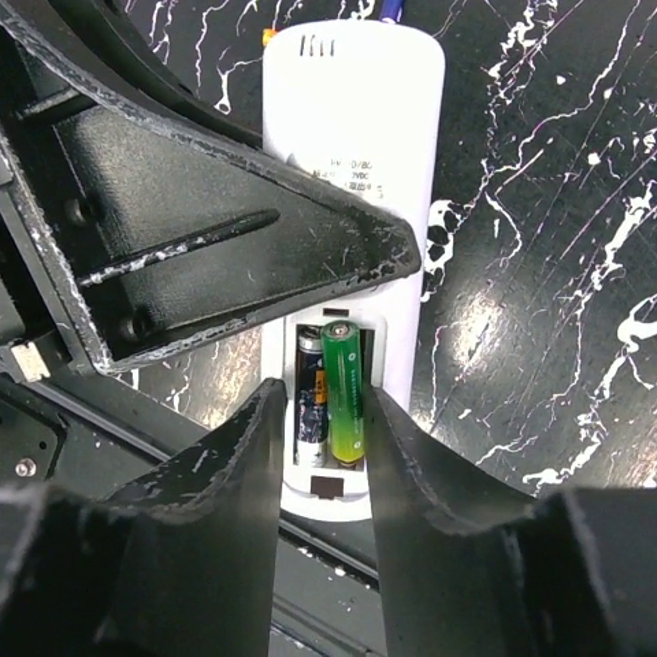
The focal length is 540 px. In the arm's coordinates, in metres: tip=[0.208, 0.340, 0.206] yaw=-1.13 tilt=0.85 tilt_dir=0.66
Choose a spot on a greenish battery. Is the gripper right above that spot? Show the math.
Greenish battery: pixel (341, 336)
Spot straight below the gripper: (321, 403)
Error right in the image ≈ 0.007 m
Error up in the image ≈ 0.019 m
Image right, in the arm's axes = (cos(yaw), sin(yaw)) = (cos(-1.13), sin(-1.13)) = (0.427, -0.904)
Image up, in the arm's axes = (-sin(yaw), cos(yaw)) = (0.904, 0.427)
Move = error right · image right + error up · image up = 0.007 · (0.427, -0.904) + 0.019 · (0.904, 0.427) = (0.020, 0.002) m
New position = tip + move = (0.208, 0.340) + (0.020, 0.002) = (0.228, 0.342) m
Length of the move = √(0.020² + 0.002²) = 0.02010 m
Lined up (within 0.02 m)? 0.02010 ≥ 0.02, so no
